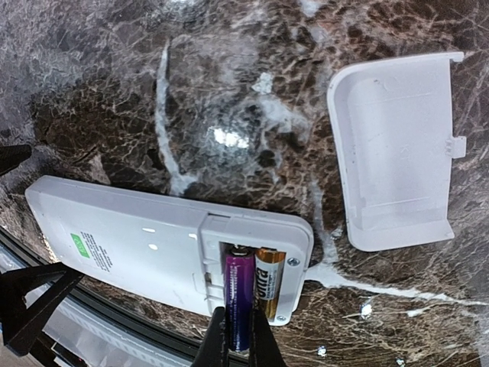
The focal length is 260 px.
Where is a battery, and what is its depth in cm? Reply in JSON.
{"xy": [240, 258], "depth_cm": 8.3}
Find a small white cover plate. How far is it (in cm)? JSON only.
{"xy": [390, 105], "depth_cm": 5.8}
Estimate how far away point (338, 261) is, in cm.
9.2
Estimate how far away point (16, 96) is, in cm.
9.5
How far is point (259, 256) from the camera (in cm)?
8.1
